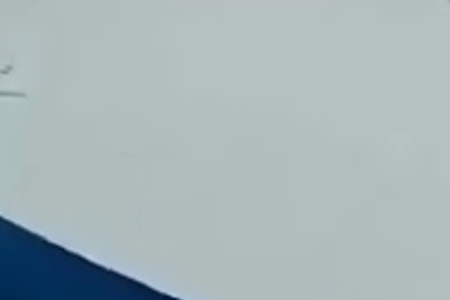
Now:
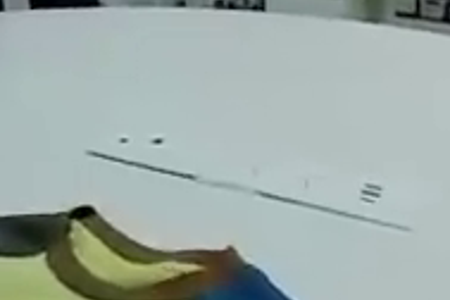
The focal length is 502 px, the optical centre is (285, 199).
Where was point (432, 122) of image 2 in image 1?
[100, 17]
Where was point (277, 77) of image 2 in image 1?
out of view
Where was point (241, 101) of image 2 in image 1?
out of view
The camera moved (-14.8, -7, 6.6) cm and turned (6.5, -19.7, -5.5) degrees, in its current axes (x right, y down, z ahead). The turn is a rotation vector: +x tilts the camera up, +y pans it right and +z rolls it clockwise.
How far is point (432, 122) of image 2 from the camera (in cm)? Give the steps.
Match in image 1: (100, 17)
Lens distortion: too large to triangulate
Depth by eye: about 48.0 cm
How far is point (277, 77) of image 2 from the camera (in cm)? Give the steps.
Match in image 1: out of view, so can't triangulate
Depth by eye: about 58.6 cm
